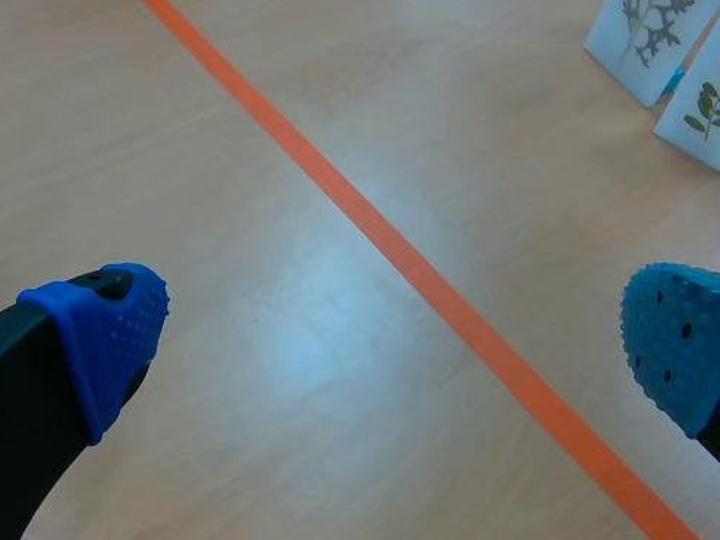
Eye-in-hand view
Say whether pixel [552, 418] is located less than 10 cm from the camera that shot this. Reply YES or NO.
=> NO.
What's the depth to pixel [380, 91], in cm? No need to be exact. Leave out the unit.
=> 43
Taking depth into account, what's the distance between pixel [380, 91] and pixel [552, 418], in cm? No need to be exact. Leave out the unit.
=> 26
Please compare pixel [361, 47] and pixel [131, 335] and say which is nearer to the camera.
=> pixel [131, 335]
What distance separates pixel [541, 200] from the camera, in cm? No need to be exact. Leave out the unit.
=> 38
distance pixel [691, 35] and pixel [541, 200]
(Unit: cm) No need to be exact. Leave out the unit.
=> 18
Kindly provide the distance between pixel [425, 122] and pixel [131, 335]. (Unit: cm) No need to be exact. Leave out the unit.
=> 35
